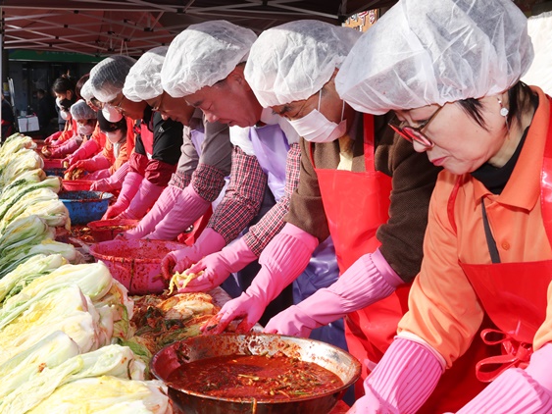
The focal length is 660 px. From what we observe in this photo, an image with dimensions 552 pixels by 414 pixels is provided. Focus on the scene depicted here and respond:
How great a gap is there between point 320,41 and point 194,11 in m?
4.09

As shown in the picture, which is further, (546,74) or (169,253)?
(546,74)

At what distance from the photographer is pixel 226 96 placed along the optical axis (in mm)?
3510

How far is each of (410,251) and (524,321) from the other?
565 mm

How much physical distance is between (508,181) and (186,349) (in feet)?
3.72

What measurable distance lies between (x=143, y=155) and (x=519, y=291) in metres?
5.15

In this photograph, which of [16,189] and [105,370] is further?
[16,189]

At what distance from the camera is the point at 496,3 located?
177 cm

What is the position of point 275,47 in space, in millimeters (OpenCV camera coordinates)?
(-4, -672, 2775)

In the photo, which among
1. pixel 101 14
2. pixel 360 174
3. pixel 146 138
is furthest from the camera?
pixel 101 14

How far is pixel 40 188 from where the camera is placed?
14.7 feet

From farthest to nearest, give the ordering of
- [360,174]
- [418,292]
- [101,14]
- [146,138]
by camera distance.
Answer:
[101,14] → [146,138] → [360,174] → [418,292]

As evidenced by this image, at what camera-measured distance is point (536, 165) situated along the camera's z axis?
1.78 meters

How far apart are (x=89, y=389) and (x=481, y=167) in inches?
48.1

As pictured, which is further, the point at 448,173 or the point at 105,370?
the point at 448,173

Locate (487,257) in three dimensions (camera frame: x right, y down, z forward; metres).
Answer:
(0.65, 0.16, 2.03)

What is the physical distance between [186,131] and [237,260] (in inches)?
76.8

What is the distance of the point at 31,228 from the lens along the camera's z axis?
338 cm

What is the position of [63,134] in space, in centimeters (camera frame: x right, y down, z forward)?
(-435, -148, 1351)

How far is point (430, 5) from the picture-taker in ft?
5.72

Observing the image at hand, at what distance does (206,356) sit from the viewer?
2211 mm

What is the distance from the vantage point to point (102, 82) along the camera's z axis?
5.40 m

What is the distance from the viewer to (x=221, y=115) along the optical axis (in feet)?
11.5
